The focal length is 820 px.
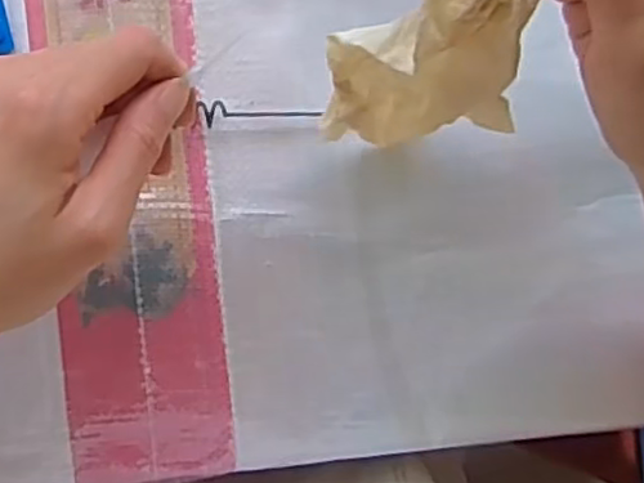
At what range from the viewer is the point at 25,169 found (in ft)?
0.775

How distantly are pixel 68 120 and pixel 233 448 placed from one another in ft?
0.646

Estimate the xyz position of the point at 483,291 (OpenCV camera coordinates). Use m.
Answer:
(0.073, 0.023, 0.415)

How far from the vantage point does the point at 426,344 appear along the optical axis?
409mm

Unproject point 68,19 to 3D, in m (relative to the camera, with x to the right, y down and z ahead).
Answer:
(-0.111, -0.099, 0.346)

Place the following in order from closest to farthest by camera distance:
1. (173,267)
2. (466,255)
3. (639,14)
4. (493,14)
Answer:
(639,14) → (493,14) → (173,267) → (466,255)

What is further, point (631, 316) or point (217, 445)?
point (631, 316)

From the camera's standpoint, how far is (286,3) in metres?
0.372

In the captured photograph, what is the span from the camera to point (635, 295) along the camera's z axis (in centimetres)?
42.4

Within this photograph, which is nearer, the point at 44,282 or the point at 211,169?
the point at 44,282

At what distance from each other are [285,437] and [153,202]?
0.125 metres

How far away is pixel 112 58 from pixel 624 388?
0.304 meters

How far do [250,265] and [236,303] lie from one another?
0.72 inches

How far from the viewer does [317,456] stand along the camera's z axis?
39.5cm

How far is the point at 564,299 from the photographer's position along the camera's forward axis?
1.397 feet

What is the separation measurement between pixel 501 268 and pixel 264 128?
13.2cm

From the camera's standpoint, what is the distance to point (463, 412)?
0.418 metres

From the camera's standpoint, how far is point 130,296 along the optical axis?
36.1 centimetres

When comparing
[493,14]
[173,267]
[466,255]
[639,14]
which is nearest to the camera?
[639,14]

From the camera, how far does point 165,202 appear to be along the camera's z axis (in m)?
0.363

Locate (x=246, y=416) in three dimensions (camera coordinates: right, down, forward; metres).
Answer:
(-0.035, 0.080, 0.380)

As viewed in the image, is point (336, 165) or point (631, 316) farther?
point (631, 316)

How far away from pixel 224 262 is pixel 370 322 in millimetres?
75
